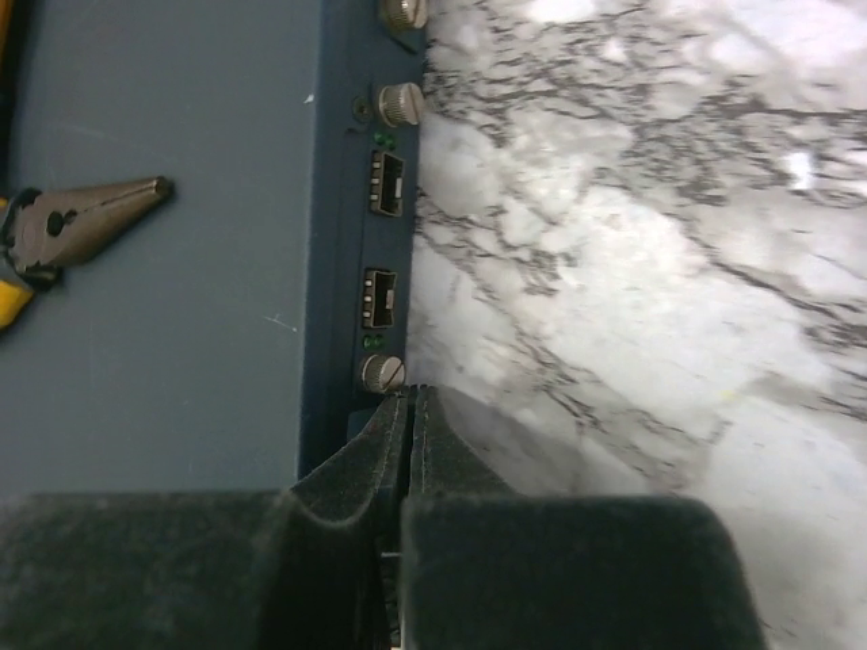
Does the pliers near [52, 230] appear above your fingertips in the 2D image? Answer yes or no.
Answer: Yes
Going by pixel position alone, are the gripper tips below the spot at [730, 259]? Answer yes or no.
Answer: Yes
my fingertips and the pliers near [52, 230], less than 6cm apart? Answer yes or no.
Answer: No
